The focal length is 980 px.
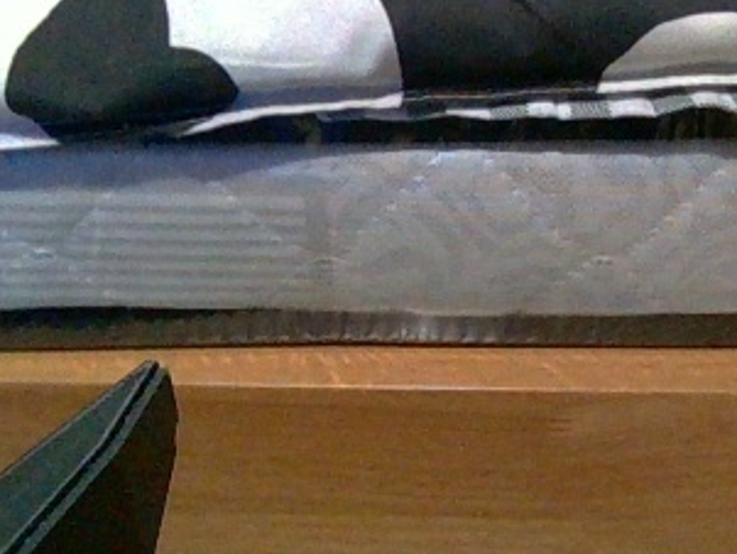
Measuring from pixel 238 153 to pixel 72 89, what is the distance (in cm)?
3.9

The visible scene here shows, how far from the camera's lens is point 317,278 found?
0.836ft

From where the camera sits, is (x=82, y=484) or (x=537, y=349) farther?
(x=537, y=349)

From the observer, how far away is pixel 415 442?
0.257m

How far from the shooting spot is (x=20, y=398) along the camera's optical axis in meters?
0.259

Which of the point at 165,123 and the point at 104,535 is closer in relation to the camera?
the point at 104,535

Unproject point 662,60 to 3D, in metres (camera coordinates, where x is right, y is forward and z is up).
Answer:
(0.067, 0.215, 0.050)

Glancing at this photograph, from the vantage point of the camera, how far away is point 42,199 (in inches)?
9.62

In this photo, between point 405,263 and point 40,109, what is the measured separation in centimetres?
9.3

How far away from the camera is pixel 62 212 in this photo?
0.246 meters

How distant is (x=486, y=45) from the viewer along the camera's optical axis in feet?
0.710

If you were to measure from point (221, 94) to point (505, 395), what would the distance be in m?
0.101

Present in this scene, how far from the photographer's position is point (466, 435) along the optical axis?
255 millimetres

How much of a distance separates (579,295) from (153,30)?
4.91 inches

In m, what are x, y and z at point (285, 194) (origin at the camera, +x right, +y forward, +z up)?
(-0.020, 0.240, 0.020)

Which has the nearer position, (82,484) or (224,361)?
(82,484)

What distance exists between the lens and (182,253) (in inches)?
9.90
